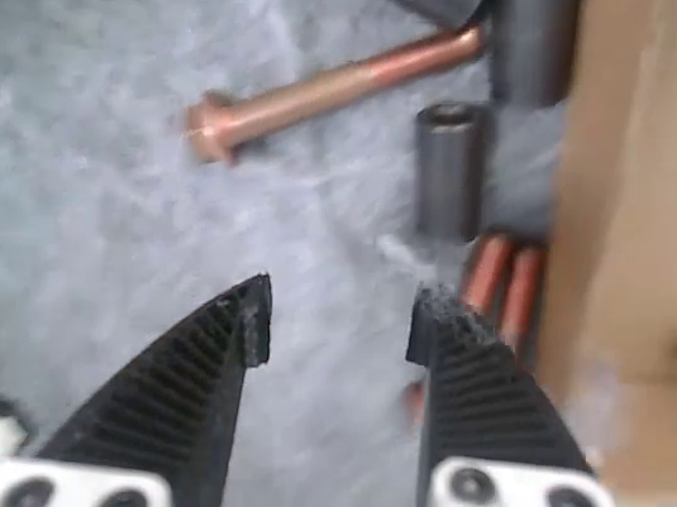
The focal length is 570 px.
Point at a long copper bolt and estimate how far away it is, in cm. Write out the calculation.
Position in the image: (330, 91)
Edges: (189, 139), (445, 32)
Span in pixels = √((445 - 189)² + (139 - 32)²) = 277 px
Physical span ≈ 7.5 cm
Distance from the camera = focal length · physical span / span in pixels = 570 · 7.5 / 277 = 15.4 cm
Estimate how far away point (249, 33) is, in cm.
15.2
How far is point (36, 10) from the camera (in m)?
0.151
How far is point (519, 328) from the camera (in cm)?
18.0
